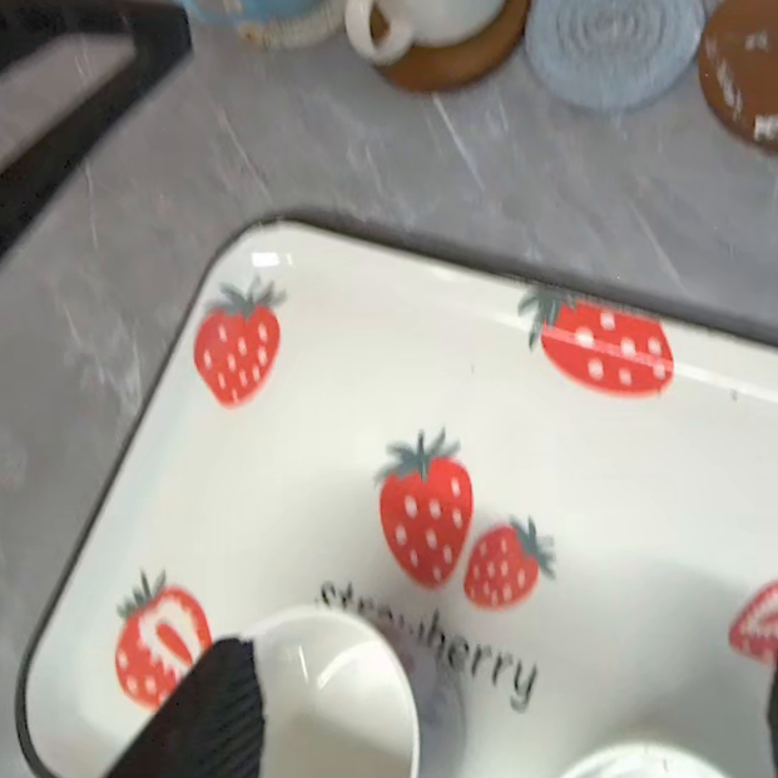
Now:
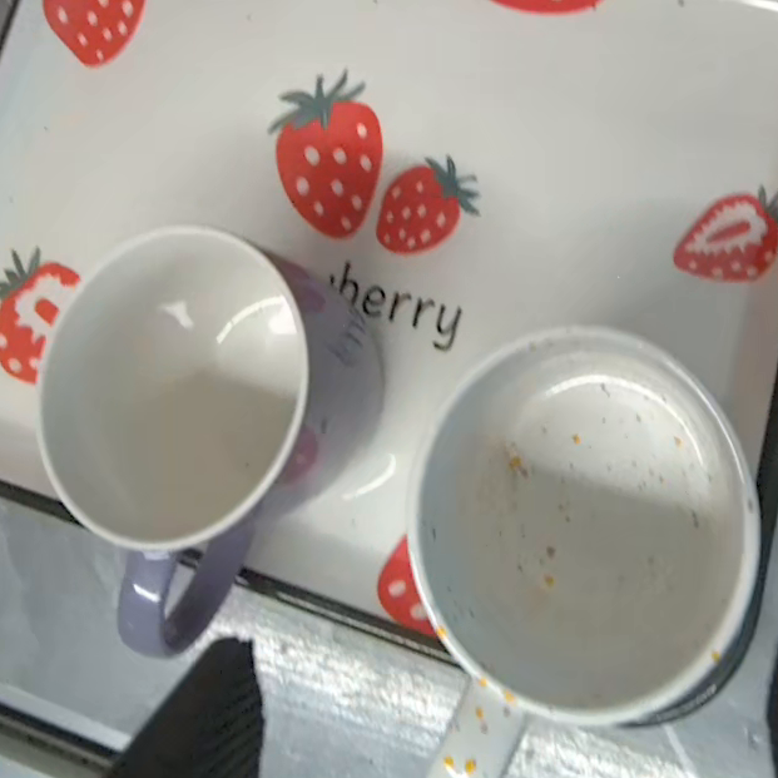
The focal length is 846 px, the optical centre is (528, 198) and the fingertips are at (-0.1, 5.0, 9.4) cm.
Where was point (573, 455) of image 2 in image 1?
out of view
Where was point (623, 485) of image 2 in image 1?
out of view
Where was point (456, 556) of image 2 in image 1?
out of view
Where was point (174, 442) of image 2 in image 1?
out of view
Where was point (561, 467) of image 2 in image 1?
out of view
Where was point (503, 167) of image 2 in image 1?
[578, 533]
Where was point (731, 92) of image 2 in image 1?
[777, 485]
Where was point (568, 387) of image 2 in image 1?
[636, 766]
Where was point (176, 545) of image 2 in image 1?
out of view
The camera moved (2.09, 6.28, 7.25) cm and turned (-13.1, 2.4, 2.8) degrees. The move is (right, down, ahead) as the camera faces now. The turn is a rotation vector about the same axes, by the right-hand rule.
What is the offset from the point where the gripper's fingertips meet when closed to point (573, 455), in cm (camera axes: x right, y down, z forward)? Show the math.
Same point in image 1: out of view, so can't triangulate
Depth by eye ≈ 30.1 cm
Right of the camera ≈ 1.6 cm
Down from the camera ≈ 8.6 cm
Offset = (right, down, depth) - fingertips = (1.6, 8.6, 30.1) - (-0.1, 5.0, 9.4) = (1.7, 3.6, 20.7) cm
Between the fingers? no
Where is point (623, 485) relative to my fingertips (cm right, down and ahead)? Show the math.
Same point in image 1: out of view, so can't triangulate
Depth by eye ≈ 29.5 cm
Right of the camera ≈ 3.3 cm
Down from the camera ≈ 9.4 cm
Offset = (right, down, depth) - fingertips = (3.3, 9.4, 29.5) - (-0.1, 5.0, 9.4) = (3.4, 4.4, 20.1) cm
Between the fingers? no
